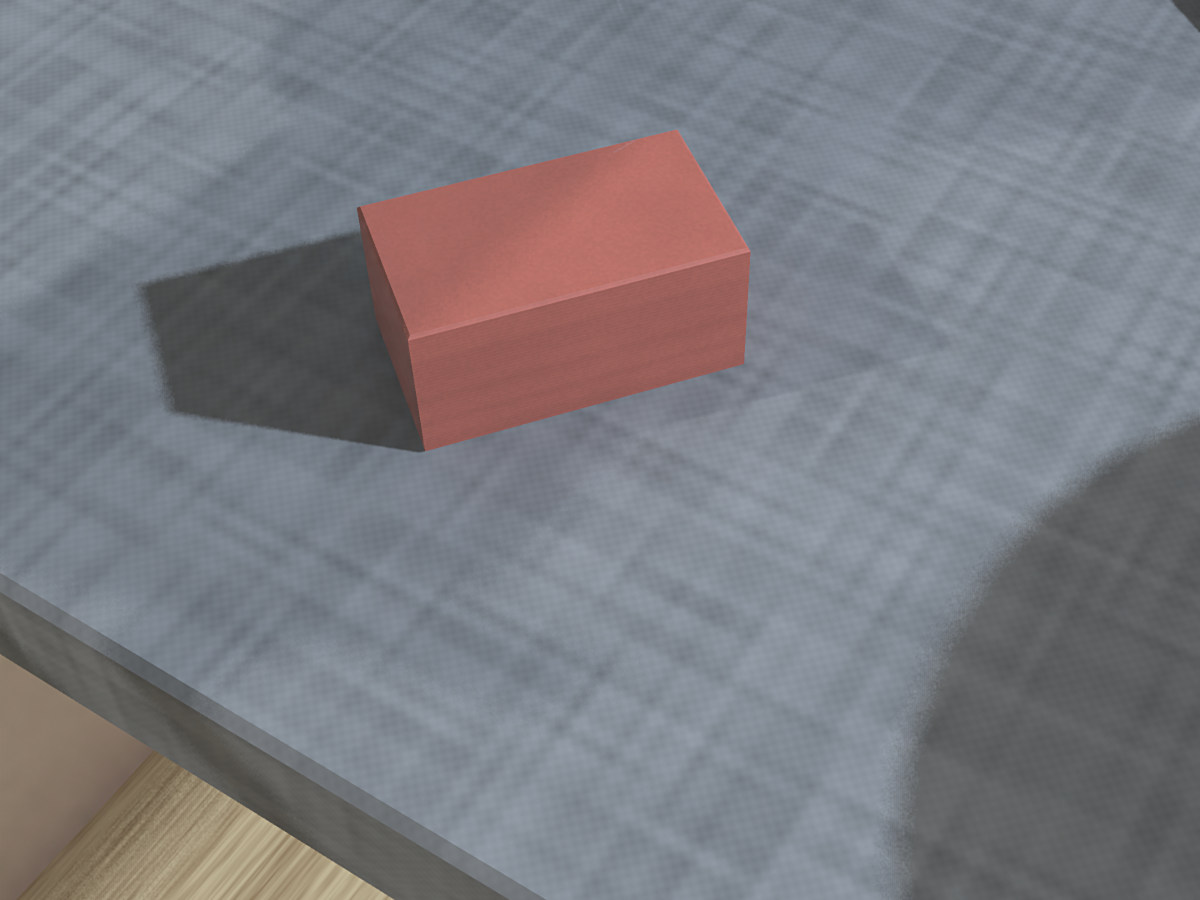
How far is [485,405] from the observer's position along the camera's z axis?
0.282 metres

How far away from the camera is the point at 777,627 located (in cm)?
26.1

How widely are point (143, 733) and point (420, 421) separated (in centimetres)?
6.8

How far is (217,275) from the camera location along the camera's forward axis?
1.035 feet

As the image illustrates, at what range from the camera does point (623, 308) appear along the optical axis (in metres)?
0.276

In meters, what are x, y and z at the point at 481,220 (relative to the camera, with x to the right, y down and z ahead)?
(-0.020, -0.038, 0.282)

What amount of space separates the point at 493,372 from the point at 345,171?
7.8 centimetres

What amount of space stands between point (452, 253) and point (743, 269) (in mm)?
47

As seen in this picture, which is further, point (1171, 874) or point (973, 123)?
point (973, 123)

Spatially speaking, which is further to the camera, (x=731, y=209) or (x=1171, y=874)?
(x=731, y=209)

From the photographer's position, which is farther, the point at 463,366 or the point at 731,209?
the point at 731,209

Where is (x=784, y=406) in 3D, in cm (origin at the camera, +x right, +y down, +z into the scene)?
(3.1, -0.7, 29.1)

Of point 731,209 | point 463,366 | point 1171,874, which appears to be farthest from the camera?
point 731,209

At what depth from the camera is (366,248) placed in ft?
0.946

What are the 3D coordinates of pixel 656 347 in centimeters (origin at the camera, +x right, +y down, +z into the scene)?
(0.9, -1.7, 28.6)

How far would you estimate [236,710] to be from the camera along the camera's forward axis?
254 millimetres

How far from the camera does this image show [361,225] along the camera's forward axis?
11.27 inches

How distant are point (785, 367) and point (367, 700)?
94 millimetres

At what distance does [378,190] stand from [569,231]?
2.52 inches

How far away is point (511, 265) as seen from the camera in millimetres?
275

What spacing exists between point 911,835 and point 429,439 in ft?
0.333

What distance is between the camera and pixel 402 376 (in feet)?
0.945

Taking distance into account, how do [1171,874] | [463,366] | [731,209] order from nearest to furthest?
[1171,874], [463,366], [731,209]
